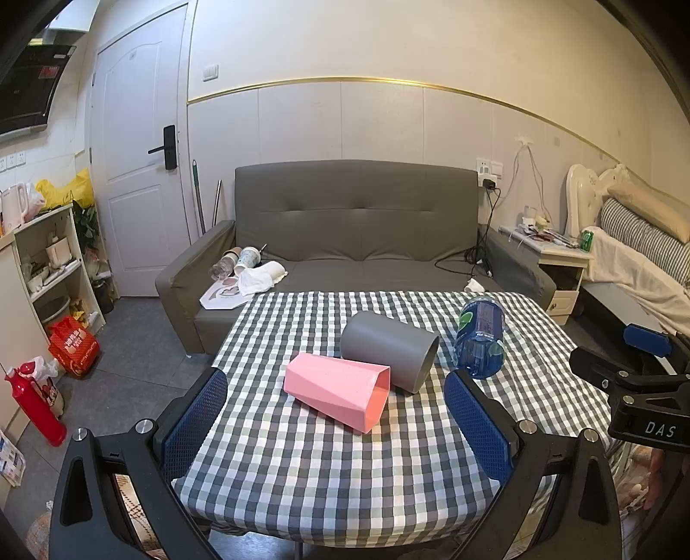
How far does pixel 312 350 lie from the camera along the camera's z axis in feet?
1.155

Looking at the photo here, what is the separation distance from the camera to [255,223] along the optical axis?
115.2 cm

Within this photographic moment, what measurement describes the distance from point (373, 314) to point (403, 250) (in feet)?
3.026

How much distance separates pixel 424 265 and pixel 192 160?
1274mm

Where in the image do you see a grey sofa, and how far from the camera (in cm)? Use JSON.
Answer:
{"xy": [358, 233], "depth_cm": 115.1}

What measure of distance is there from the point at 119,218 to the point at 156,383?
1.136 m

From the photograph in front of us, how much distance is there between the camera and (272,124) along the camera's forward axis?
1.040 meters

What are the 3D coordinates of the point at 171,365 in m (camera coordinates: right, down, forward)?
(-0.731, 0.314, 0.989)

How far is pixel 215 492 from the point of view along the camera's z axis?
0.549 ft

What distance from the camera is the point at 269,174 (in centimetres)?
108.3

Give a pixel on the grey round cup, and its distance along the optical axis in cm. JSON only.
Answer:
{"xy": [388, 351], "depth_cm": 26.5}

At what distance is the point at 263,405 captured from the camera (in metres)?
0.265

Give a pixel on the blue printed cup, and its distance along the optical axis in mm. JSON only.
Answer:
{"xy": [480, 338], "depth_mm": 265}

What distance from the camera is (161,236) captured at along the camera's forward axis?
130.8 cm

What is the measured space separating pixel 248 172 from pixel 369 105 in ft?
2.117

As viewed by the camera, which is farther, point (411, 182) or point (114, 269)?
point (114, 269)

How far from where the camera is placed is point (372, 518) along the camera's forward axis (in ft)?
0.508

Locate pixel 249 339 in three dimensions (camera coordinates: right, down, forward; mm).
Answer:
(-127, 64, 370)

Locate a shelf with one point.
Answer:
(48,263)

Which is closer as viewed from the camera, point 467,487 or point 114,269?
point 467,487

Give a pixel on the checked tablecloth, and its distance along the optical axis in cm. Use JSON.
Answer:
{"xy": [345, 465], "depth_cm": 20.3}

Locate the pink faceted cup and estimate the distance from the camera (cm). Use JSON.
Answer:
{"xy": [339, 390], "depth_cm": 22.3}

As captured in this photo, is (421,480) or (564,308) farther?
(564,308)
